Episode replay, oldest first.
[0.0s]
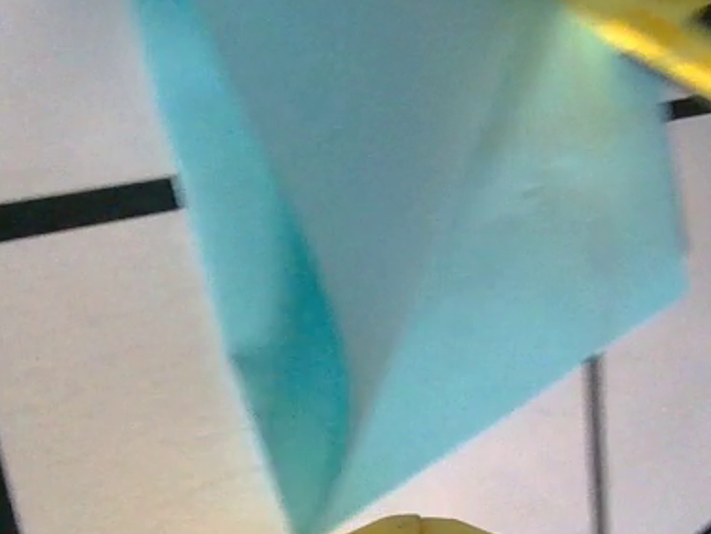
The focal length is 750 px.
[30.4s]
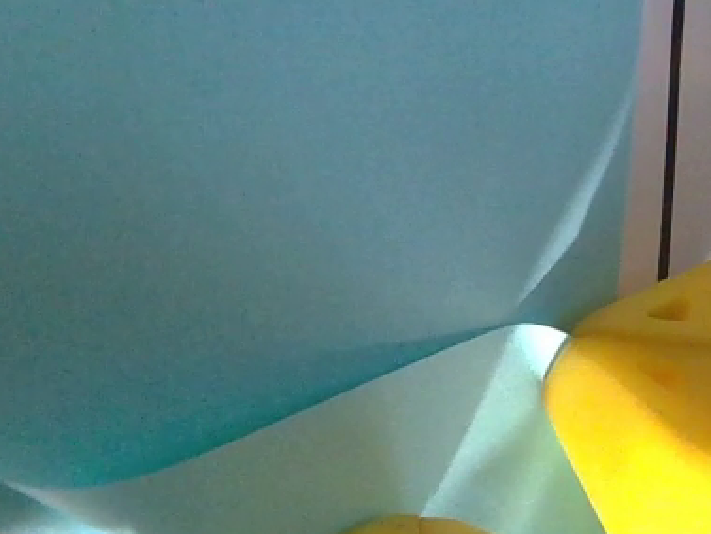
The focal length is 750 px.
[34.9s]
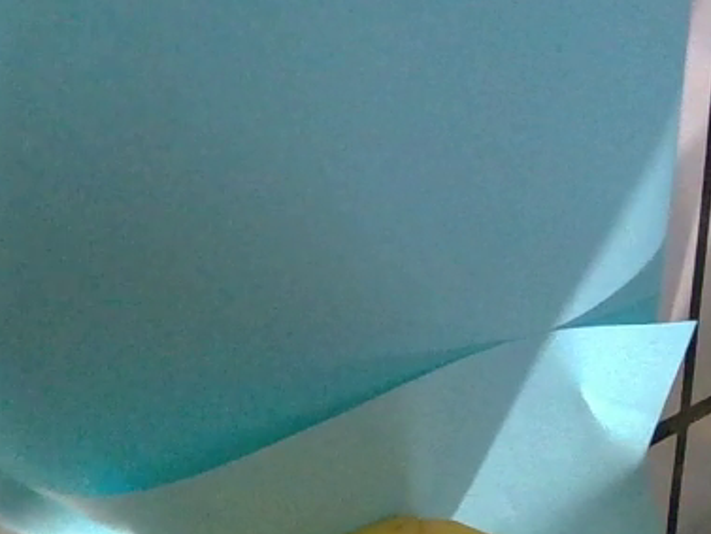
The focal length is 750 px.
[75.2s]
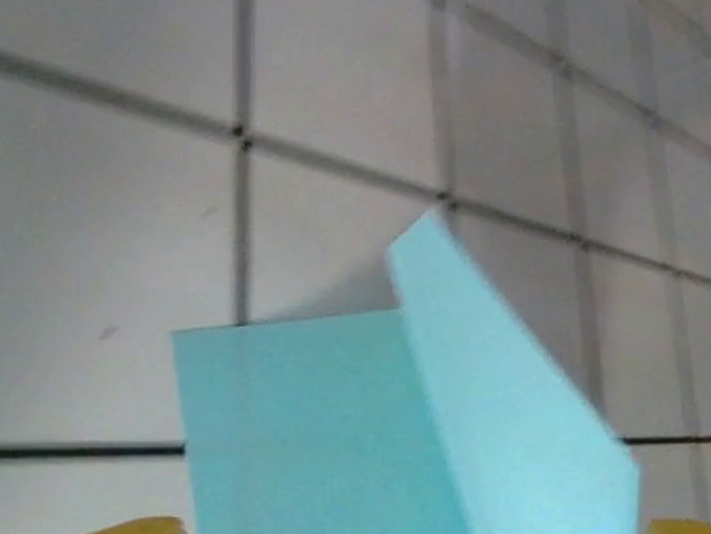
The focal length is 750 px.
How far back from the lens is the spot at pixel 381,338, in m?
0.267 metres

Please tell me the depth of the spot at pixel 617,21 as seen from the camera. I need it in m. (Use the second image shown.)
0.112 metres

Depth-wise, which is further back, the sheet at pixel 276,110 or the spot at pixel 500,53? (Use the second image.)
the spot at pixel 500,53

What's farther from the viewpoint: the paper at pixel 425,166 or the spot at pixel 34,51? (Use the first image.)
the paper at pixel 425,166

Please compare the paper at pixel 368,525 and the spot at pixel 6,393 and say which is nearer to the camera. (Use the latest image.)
the spot at pixel 6,393

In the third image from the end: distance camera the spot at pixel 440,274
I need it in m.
0.095 metres

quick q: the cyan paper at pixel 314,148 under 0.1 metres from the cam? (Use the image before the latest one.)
yes

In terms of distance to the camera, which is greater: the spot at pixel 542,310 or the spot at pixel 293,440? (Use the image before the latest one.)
the spot at pixel 542,310

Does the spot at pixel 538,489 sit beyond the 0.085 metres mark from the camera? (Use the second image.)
yes

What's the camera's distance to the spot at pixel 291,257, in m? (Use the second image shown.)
0.079 metres

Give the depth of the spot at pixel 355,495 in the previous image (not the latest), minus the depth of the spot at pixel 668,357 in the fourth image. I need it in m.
-0.328 metres

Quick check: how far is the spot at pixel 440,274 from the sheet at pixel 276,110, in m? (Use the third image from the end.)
0.032 metres

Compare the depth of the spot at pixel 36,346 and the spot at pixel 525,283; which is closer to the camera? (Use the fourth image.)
the spot at pixel 36,346

